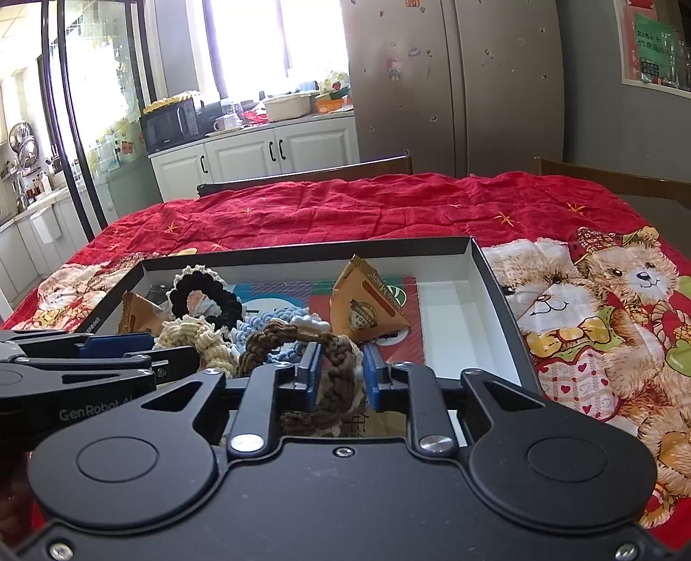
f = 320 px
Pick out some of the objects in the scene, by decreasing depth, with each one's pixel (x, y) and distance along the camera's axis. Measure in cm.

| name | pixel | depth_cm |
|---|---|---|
| orange plastic container | [328, 106] | 162.4 |
| black microwave | [184, 121] | 159.7 |
| beige refrigerator | [462, 88] | 104.7 |
| wooden chair | [402, 165] | 54.8 |
| black hair scrunchie | [231, 308] | 23.4 |
| black shallow box | [467, 321] | 21.2 |
| brown triangular packet | [139, 314] | 19.9 |
| brown triangular packet | [362, 308] | 19.2 |
| cream hair scrunchie | [198, 333] | 19.0 |

